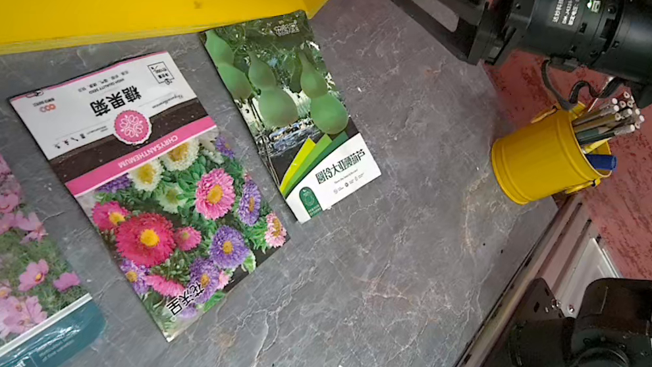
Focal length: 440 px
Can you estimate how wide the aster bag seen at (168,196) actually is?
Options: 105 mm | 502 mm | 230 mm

105 mm

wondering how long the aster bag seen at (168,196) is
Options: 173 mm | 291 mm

173 mm

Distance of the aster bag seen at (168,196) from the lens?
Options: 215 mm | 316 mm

316 mm

